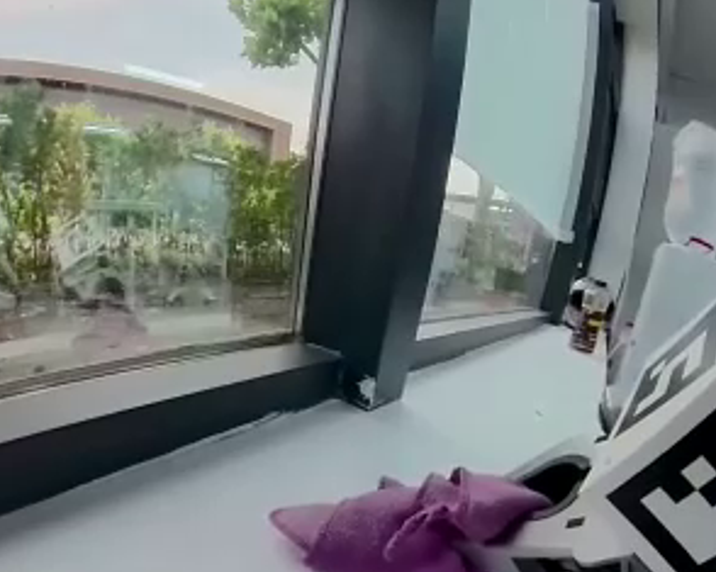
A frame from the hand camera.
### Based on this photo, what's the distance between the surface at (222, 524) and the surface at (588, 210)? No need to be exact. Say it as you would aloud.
eighty-two inches

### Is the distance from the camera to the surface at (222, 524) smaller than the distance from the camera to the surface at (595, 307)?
yes

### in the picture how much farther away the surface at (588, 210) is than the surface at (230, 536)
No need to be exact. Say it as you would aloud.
sixty-four inches

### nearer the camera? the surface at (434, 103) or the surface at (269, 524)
the surface at (269, 524)

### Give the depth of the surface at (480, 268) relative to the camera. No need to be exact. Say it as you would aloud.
thirty-nine inches

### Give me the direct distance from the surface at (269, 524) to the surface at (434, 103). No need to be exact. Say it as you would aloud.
sixteen inches

